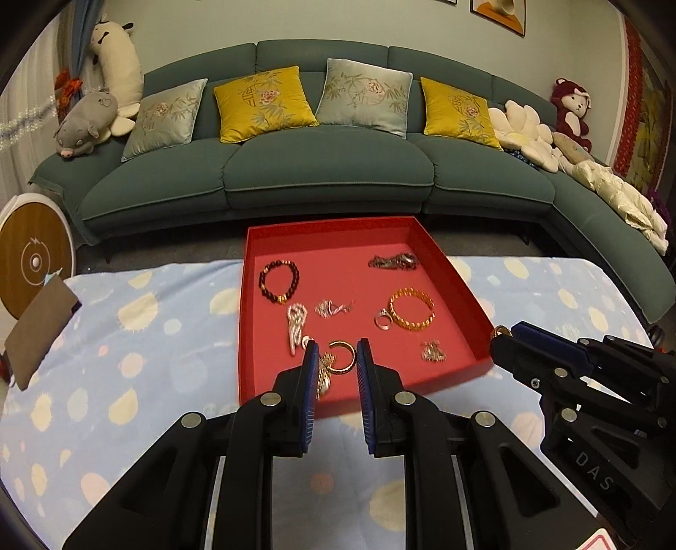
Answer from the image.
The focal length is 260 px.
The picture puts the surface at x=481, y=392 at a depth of 22.7 cm.
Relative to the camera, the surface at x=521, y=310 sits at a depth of 30.9 cm.
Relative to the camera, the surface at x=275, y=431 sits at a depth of 6.9 cm.
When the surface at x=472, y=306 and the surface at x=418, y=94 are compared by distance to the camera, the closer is the surface at x=472, y=306.
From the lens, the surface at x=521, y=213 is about 94.8 cm away.
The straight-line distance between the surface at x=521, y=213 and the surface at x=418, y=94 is 78.2 cm.
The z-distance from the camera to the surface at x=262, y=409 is 7.3 cm.
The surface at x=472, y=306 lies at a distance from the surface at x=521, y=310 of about 12.6 cm.
